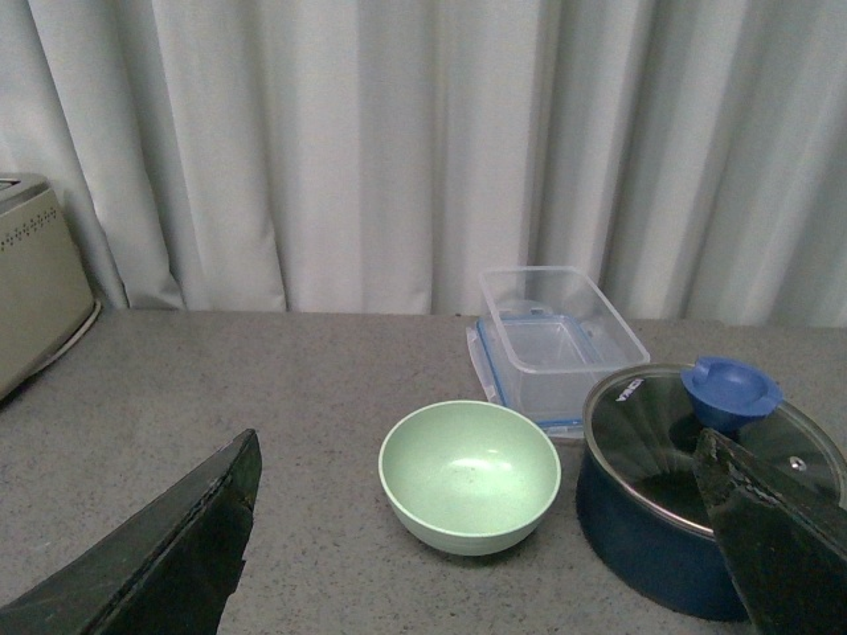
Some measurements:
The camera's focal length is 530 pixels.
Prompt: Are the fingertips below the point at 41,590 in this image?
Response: No.

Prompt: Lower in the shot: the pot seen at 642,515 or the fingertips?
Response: The pot seen at 642,515.

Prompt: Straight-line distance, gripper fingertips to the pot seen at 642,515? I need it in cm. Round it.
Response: 28cm.

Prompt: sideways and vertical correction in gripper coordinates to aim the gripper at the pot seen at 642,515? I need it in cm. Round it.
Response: Right 13cm, down 20cm.

